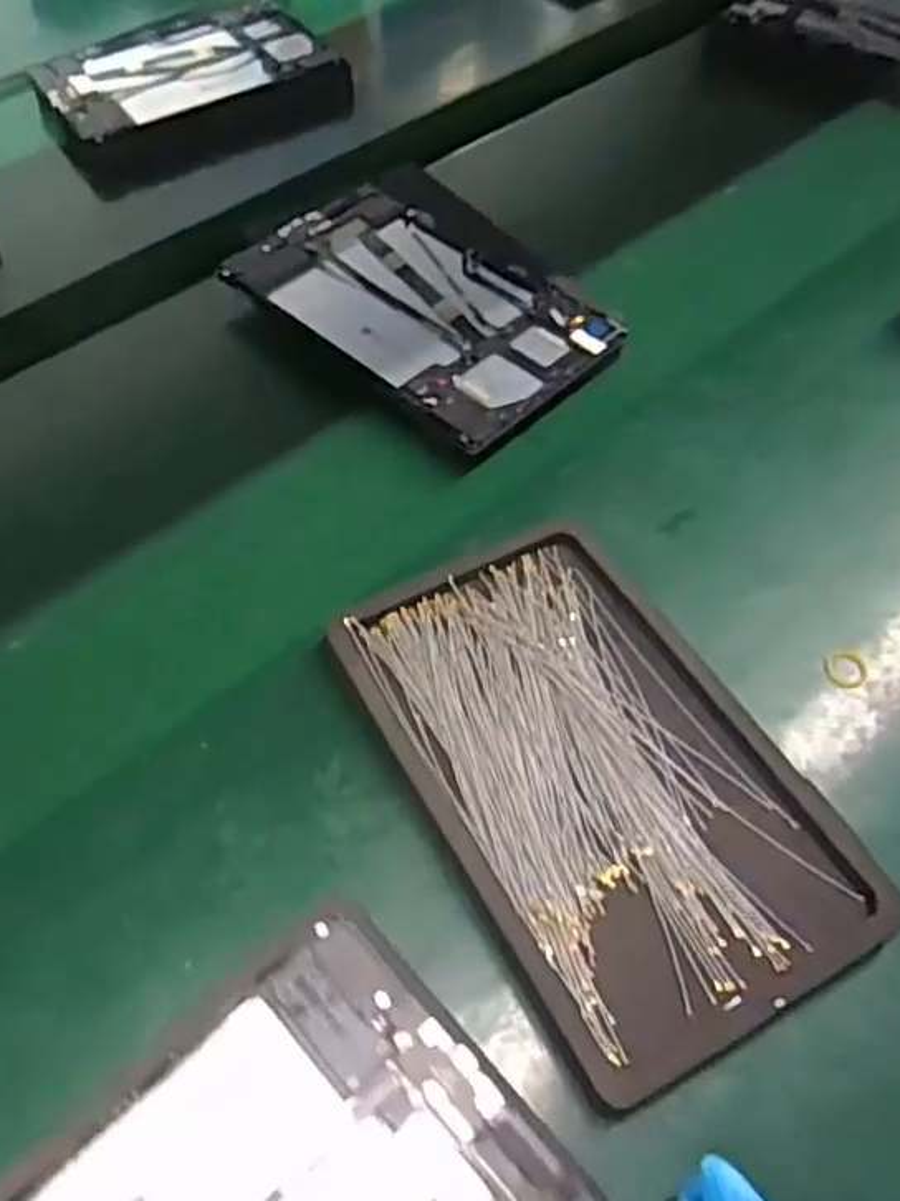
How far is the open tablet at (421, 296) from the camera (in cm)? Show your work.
Endpoints: (220, 268), (626, 337)
Real span: about 28.0 cm
Apparent span = sqrt((626 - 220)^2 + (337 - 268)^2) = 412 px
Focal length: about 940 px
Depth = focal length * real span / apparent span = 940 * 28.0 / 412 = 63.9 cm
